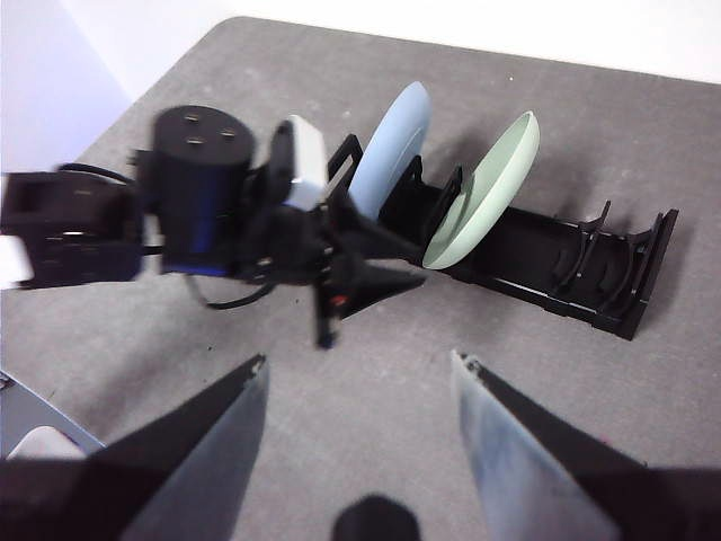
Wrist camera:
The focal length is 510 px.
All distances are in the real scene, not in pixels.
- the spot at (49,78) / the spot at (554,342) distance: 1512 millimeters.
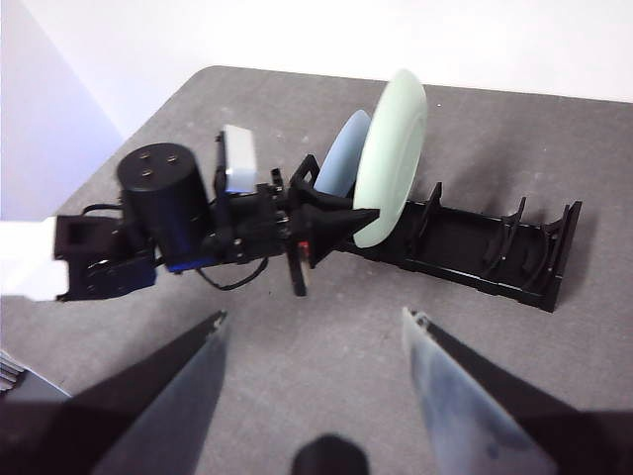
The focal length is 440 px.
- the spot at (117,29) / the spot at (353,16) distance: 736 millimeters.
